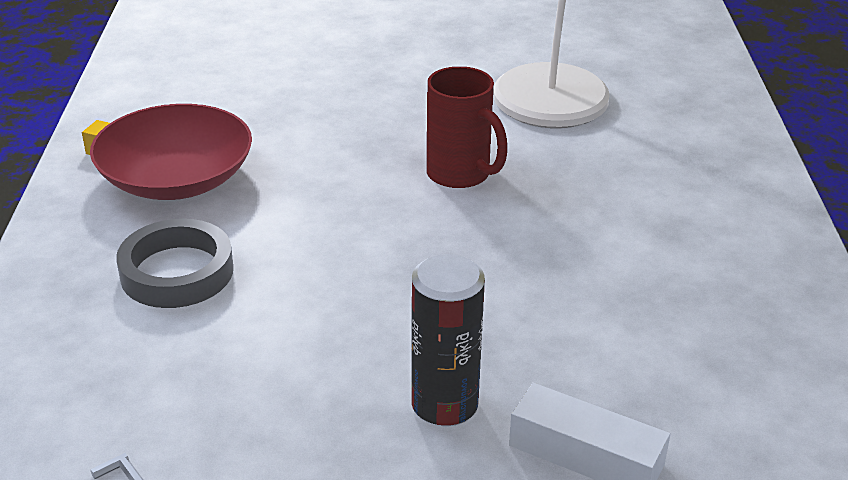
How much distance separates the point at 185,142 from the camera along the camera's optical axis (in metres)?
1.21

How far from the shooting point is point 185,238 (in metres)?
1.07

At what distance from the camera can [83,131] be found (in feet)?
3.92

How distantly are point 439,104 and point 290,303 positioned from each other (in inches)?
9.85

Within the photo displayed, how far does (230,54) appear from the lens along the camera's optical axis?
139.4cm

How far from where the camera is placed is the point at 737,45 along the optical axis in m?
1.43

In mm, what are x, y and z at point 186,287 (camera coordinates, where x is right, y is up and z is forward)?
(-206, -41, 1001)

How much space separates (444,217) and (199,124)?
0.951 ft

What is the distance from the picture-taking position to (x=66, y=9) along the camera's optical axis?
9.705 ft

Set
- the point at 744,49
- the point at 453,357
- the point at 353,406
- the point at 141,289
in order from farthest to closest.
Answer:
the point at 744,49 > the point at 141,289 > the point at 353,406 > the point at 453,357

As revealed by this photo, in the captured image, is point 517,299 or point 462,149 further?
point 462,149

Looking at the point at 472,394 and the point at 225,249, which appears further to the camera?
the point at 225,249

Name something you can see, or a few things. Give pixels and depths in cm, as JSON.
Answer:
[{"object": "mug", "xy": [462, 127], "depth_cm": 112.4}, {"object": "can", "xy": [446, 339], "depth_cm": 83.9}]

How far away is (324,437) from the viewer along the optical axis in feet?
2.91

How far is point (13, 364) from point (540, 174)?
543 mm

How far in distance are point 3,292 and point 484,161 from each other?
0.47m

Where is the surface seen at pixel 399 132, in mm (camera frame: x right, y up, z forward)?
(-27, 117, 1252)

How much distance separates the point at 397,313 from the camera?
100.7 centimetres
